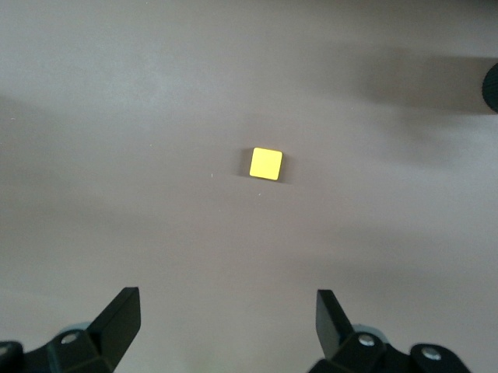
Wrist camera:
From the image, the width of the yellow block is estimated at 51 millimeters.
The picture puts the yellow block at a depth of 521 millimeters.
